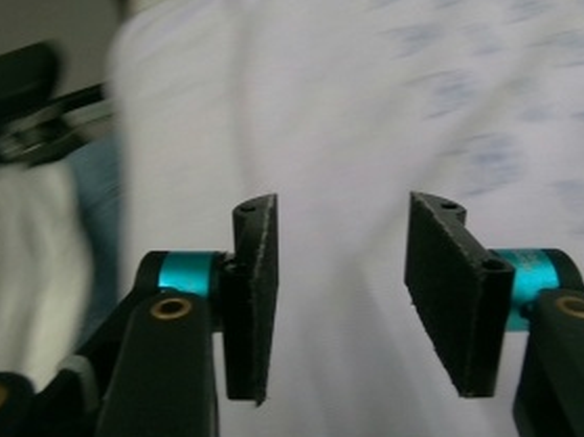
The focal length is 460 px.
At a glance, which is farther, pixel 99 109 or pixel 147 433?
pixel 99 109

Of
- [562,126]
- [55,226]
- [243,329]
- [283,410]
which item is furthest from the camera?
[55,226]

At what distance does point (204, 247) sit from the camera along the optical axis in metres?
0.194

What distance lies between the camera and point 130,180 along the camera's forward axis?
23.6 cm

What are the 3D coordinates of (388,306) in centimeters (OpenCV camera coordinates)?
(3.3, 3.1, 15.8)

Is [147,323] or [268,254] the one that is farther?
[268,254]

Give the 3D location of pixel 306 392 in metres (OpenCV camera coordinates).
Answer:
(0.005, 0.056, 0.147)

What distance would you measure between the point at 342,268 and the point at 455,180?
0.059 metres

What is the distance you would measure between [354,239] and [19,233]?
0.777ft

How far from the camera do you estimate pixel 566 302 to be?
0.070 m

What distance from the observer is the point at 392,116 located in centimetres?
21.4

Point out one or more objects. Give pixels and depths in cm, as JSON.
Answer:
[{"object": "towel", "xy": [438, 99], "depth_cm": 21.3}]

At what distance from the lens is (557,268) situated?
0.260ft

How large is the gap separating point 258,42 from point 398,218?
165 millimetres

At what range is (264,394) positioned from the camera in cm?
8.5

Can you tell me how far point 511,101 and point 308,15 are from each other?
147mm

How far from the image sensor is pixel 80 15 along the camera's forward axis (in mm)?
1664

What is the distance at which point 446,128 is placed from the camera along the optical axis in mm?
200
